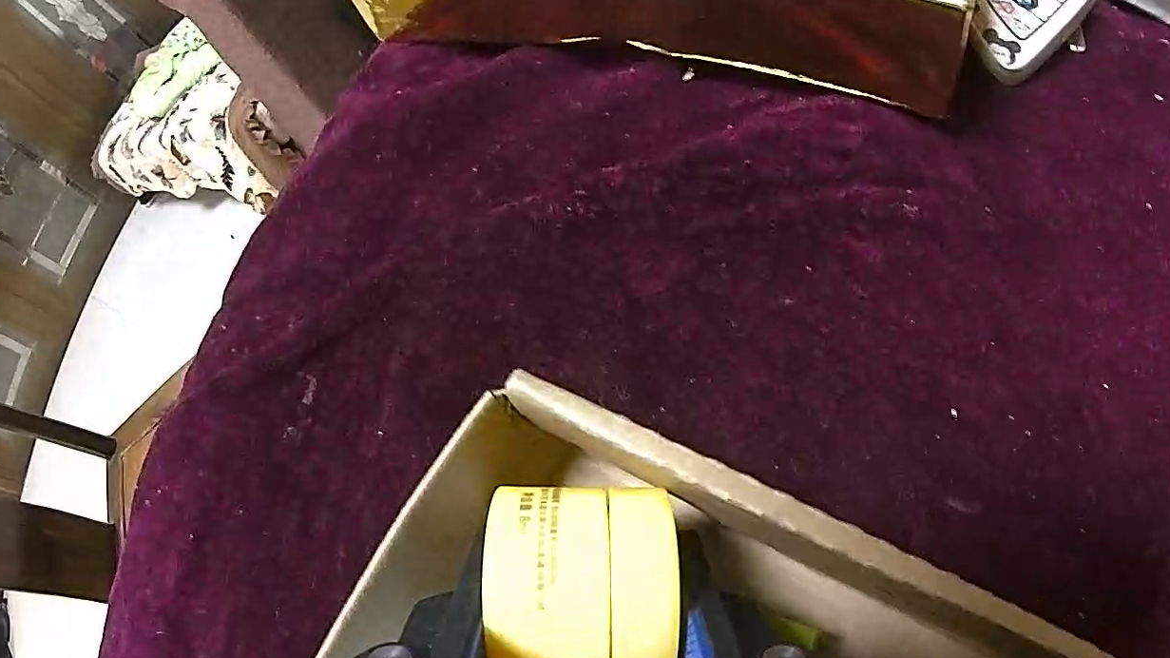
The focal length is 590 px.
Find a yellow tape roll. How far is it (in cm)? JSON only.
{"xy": [578, 588], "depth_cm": 9.0}
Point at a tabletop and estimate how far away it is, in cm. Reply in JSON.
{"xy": [800, 235], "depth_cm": 14.0}
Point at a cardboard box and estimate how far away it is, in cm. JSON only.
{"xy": [850, 531], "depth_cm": 8.4}
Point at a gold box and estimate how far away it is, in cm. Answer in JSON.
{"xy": [669, 18], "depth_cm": 15.1}
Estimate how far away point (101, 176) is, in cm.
171.1
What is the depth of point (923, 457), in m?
0.116
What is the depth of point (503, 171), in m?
0.174
